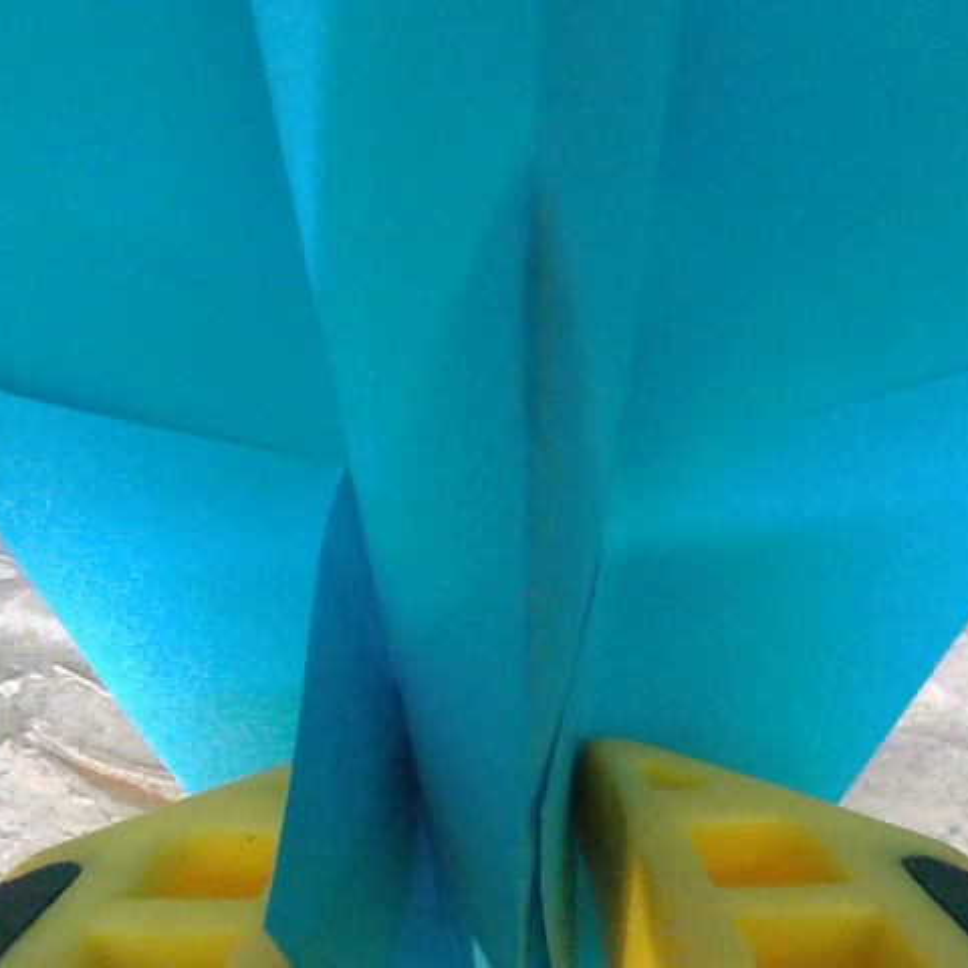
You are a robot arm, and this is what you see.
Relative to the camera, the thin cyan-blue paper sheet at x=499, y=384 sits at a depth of 7 centimeters.
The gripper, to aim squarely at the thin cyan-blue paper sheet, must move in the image up.
